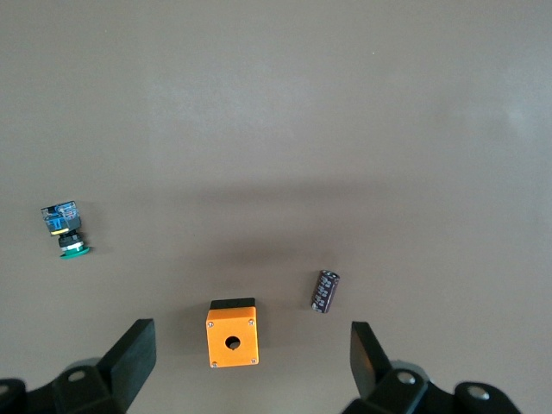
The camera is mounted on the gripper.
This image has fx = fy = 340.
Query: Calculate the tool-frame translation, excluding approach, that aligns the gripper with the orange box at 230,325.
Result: Left 5.6 centimeters, then down 14.8 centimeters
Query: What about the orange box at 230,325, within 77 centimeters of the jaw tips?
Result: Yes
